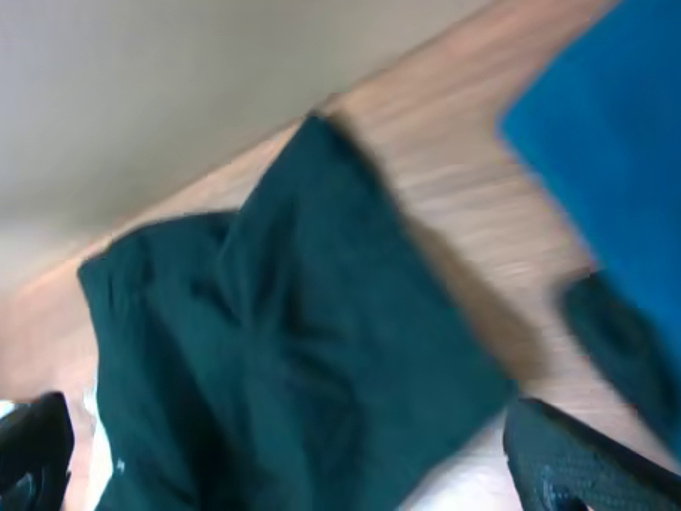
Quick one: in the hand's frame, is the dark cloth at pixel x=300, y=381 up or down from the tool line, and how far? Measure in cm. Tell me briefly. It's 18.3 cm down.
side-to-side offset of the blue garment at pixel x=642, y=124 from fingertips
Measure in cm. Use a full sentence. I need to move sideways to line up with the blue garment at pixel x=642, y=124, and the move is 17.4 cm right.
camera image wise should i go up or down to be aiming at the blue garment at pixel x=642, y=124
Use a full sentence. In the camera picture, the vertical way to aim at the blue garment at pixel x=642, y=124 is up.
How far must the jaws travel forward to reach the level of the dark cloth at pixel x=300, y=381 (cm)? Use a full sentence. The gripper's remaining advance to be level with the dark cloth at pixel x=300, y=381 is 22.3 cm.
